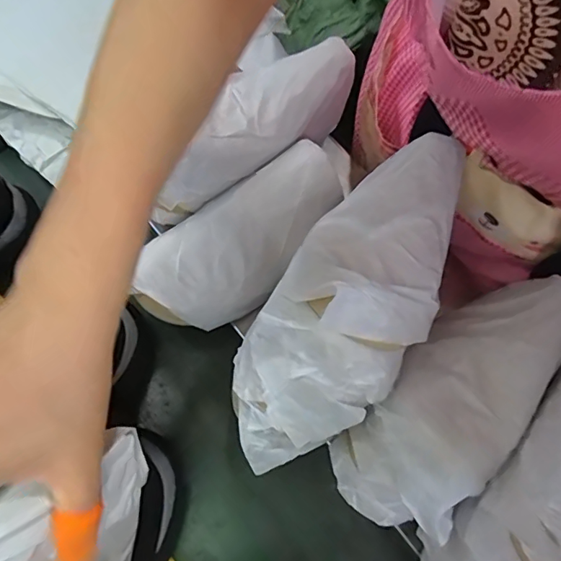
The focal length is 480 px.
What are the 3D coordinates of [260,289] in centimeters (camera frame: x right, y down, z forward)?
(-1.8, 0.8, 44.3)

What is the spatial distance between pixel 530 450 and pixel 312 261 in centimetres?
19.0

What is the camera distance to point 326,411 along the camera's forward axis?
1.054 ft

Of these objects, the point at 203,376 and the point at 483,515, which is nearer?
the point at 483,515

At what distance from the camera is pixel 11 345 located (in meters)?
0.207

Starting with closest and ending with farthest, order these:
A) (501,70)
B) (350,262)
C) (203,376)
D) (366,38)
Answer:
(501,70)
(350,262)
(203,376)
(366,38)

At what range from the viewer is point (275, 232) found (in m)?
0.441

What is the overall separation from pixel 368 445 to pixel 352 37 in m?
0.846

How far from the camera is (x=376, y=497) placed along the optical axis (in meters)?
0.338

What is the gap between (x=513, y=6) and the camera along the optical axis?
205mm

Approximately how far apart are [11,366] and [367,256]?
21.5 centimetres

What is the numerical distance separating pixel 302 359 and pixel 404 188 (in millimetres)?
152

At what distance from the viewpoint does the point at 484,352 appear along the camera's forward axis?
0.362 metres

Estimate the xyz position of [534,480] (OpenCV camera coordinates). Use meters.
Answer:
(0.154, 0.121, 0.292)

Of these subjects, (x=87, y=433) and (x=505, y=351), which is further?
(x=505, y=351)

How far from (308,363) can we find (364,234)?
0.323 feet

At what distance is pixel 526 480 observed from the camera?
30.1cm

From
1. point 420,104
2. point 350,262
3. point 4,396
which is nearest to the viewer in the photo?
point 4,396

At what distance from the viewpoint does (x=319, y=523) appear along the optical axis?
1.368ft

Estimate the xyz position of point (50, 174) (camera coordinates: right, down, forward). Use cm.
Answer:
(-23.4, -10.8, 49.0)

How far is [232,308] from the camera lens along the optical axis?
1.437 feet

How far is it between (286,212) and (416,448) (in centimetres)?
23.0
